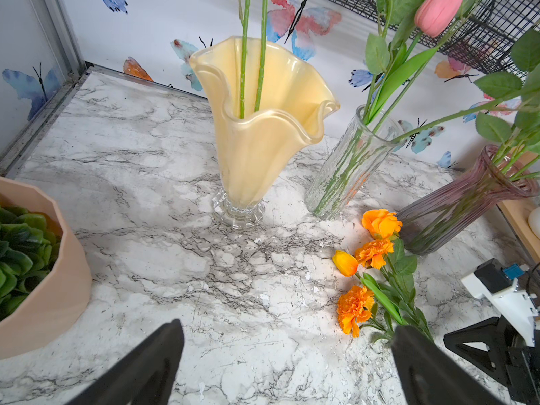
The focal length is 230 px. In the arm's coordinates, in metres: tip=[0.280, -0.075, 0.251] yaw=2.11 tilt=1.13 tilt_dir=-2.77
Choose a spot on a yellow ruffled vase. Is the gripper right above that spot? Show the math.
Yellow ruffled vase: pixel (260, 141)
Going straight down, the gripper lands at: (221, 368)
Offset right in the picture ≈ -0.013 m (as if seen from straight overhead; perspective puts the point's pixel right of the landing spot)
Offset up in the picture ≈ 0.156 m
Picture right, in the arm's axes = (cos(yaw), sin(yaw)) = (cos(2.11), sin(2.11)) = (-0.513, 0.858)
Picture up, in the arm's axes = (-sin(yaw), cos(yaw)) = (-0.858, -0.513)
Move = offset right × picture right + offset up × picture up = -0.013 × (-0.513, 0.858) + 0.156 × (-0.858, -0.513) = (-0.127, -0.091) m
New position = tip + move = (0.280, -0.075) + (-0.127, -0.091) = (0.153, -0.166) m
Distance to move = √((-0.127)² + (-0.091)²) = 0.156 m
Lined up (within 0.02 m)? 0.156 ≥ 0.02, so no
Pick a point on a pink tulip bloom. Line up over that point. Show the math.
Pink tulip bloom: pixel (435, 16)
Going straight down, the gripper lands at: (221, 368)
Offset right in the picture ≈ 0.143 m
Offset up in the picture ≈ 0.283 m
Picture right, in the arm's axes = (cos(yaw), sin(yaw)) = (cos(2.11), sin(2.11)) = (-0.513, 0.858)
Picture up, in the arm's axes = (-sin(yaw), cos(yaw)) = (-0.858, -0.513)
Move = offset right × picture right + offset up × picture up = 0.143 × (-0.513, 0.858) + 0.283 × (-0.858, -0.513) = (-0.316, -0.022) m
New position = tip + move = (0.280, -0.075) + (-0.316, -0.022) = (-0.036, -0.097) m
Distance to move = √((-0.316)² + (-0.022)²) = 0.317 m
Lined up before moving (within 0.02 m)? 0.317 ≥ 0.02, so no
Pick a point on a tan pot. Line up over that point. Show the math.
Tan pot: pixel (55, 304)
Going straight down, the gripper lands at: (221, 368)
Offset right in the picture ≈ -0.156 m
Offset up in the picture ≈ 0.037 m
Picture right, in the arm's axes = (cos(yaw), sin(yaw)) = (cos(2.11), sin(2.11)) = (-0.513, 0.858)
Picture up, in the arm's axes = (-sin(yaw), cos(yaw)) = (-0.858, -0.513)
Move = offset right × picture right + offset up × picture up = -0.156 × (-0.513, 0.858) + 0.037 × (-0.858, -0.513) = (0.048, -0.153) m
New position = tip + move = (0.280, -0.075) + (0.048, -0.153) = (0.328, -0.228) m
Distance to move = √(0.048² + (-0.153)²) = 0.160 m
Lined up before moving (within 0.02 m)? 0.160 ≥ 0.02, so no
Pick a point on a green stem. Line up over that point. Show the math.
Green stem: pixel (262, 61)
Going straight down, the gripper lands at: (221, 368)
Offset right in the picture ≈ -0.024 m (as if seen from straight overhead; perspective puts the point's pixel right of the landing spot)
Offset up in the picture ≈ 0.251 m
Picture right, in the arm's axes = (cos(yaw), sin(yaw)) = (cos(2.11), sin(2.11)) = (-0.513, 0.858)
Picture up, in the arm's axes = (-sin(yaw), cos(yaw)) = (-0.858, -0.513)
Move = offset right × picture right + offset up × picture up = -0.024 × (-0.513, 0.858) + 0.251 × (-0.858, -0.513) = (-0.203, -0.149) m
New position = tip + move = (0.280, -0.075) + (-0.203, -0.149) = (0.077, -0.224) m
Distance to move = √((-0.203)² + (-0.149)²) = 0.252 m
Lined up before moving (within 0.02 m)? 0.252 ≥ 0.02, so no
